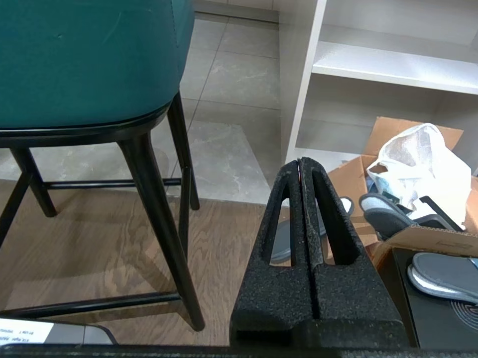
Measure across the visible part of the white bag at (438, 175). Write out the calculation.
True span ≈ 23.6 cm
Edge pixels: (383, 146), (469, 192)
Span in the image = √((469 - 383)² + (192 - 146)²) = 98 px
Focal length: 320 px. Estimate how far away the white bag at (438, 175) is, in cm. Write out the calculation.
Distance from the camera = focal length · true span / span in the image = 320 · 23.6 / 98 = 77.1 cm
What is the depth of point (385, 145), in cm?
81.1
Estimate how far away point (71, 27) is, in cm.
25.4
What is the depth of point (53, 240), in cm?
84.9
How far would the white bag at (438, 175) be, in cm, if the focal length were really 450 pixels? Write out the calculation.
Distance from the camera = focal length · true span / span in the image = 450 · 23.6 / 98 = 108.4 cm
